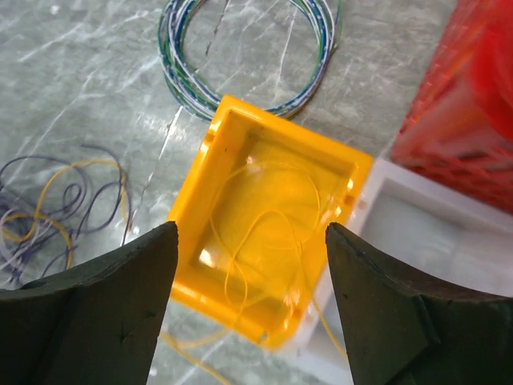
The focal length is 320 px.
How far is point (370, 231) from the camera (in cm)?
29.1
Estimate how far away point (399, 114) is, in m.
0.296
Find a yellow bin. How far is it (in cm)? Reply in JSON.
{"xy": [268, 182], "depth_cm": 30.6}
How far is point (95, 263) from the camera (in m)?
0.094
